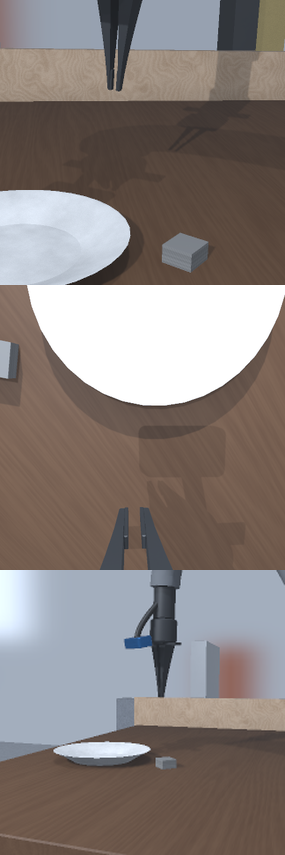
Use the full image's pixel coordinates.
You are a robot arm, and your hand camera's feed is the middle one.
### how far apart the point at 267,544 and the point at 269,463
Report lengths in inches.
4.0

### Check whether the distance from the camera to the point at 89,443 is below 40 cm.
Yes

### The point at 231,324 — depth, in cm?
23.2

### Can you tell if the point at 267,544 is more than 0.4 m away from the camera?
No

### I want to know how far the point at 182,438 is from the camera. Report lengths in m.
0.263

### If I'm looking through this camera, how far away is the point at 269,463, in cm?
27.9

